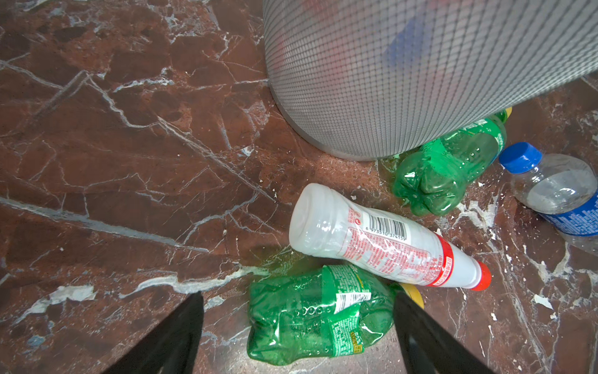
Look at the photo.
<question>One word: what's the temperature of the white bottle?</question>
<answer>Unknown</answer>
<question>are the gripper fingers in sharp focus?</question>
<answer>No, they're blurry.</answer>
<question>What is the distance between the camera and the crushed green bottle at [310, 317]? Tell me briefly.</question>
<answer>Looks like 6.3 inches.</answer>
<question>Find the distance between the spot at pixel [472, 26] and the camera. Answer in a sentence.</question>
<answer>I'd say 3.2 inches.</answer>
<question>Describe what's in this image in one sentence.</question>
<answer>Several empty plastic bottles, including green, white and clear ones, lie on a brown marble-patterned floor beside a mesh bin, with dark gripper fingers at the bottom edge.</answer>
